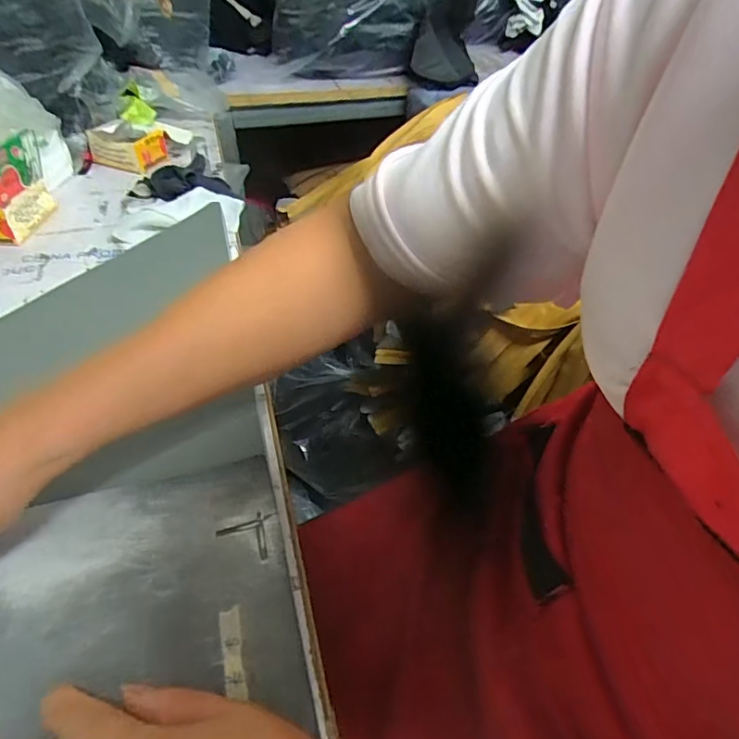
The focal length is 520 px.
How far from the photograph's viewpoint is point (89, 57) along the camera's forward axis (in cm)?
77.0

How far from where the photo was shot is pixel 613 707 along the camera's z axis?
256mm

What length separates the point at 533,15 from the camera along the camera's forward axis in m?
1.408

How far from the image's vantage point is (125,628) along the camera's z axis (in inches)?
10.46

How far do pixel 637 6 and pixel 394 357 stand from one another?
508mm

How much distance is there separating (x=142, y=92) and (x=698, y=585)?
994mm

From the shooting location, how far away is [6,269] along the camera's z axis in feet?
1.888

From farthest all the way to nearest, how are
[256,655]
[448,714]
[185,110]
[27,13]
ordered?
[185,110] > [27,13] > [448,714] > [256,655]

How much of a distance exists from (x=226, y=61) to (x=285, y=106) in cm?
14.6

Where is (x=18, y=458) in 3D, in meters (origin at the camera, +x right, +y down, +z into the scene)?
(-0.172, 0.044, 0.252)

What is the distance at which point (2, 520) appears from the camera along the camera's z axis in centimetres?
25.4

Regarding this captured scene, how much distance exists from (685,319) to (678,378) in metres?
0.023

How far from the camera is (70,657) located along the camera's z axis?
0.255m

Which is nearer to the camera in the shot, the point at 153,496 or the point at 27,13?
the point at 153,496

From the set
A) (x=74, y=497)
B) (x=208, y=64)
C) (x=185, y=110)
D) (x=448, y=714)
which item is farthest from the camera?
(x=208, y=64)

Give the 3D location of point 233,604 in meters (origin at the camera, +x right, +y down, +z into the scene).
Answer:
(-0.072, 0.125, 0.275)

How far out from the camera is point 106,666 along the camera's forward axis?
25.2 centimetres

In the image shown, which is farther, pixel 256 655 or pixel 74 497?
pixel 74 497

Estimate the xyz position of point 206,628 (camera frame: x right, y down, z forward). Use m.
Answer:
(-0.085, 0.134, 0.267)

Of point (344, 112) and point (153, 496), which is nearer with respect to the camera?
point (153, 496)

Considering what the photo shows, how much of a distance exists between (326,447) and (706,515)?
24.18 inches

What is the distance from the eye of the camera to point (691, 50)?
0.174m

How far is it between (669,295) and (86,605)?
1.046 feet
